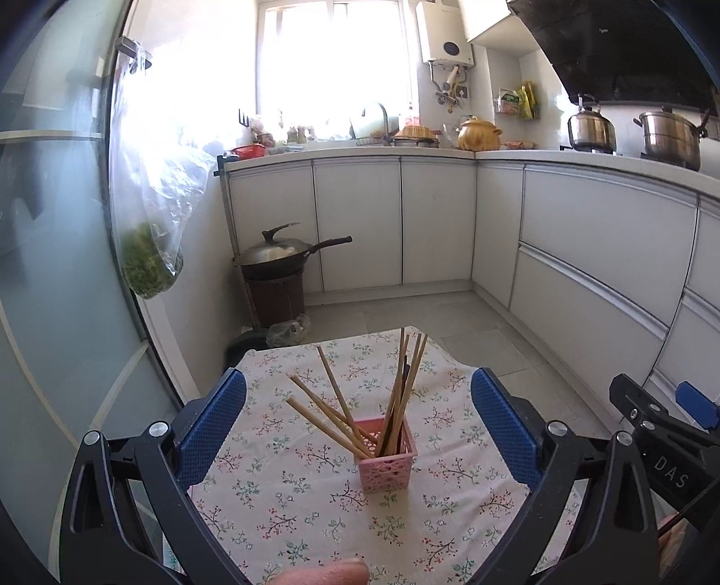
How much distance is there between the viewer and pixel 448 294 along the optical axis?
149.5 centimetres

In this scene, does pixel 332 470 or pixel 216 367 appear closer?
pixel 332 470

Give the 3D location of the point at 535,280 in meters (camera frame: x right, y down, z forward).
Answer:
(0.674, -0.051, 0.912)

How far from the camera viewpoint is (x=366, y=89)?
1.49 meters

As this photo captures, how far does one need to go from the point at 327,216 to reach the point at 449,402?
3.266 ft

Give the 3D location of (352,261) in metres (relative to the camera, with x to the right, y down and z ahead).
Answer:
(-0.035, -0.157, 1.349)

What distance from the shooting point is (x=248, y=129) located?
1388 millimetres

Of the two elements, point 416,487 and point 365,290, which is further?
point 365,290

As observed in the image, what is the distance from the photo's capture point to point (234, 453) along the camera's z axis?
386mm

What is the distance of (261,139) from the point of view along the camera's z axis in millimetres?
1503

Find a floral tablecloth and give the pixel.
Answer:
(287, 508)

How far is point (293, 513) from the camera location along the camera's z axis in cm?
29.3

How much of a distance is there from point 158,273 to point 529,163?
1.14 metres

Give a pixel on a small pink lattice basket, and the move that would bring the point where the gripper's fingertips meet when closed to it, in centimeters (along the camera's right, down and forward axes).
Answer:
(385, 463), offset (3.2, 17.5, 16.5)

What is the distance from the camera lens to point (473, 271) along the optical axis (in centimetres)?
142.8

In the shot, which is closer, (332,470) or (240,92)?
(332,470)

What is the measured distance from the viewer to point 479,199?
1.25 meters

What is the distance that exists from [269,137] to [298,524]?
188.4 centimetres

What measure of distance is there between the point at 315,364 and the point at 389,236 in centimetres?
87.1

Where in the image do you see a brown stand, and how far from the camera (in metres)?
(276, 300), 1.088 metres
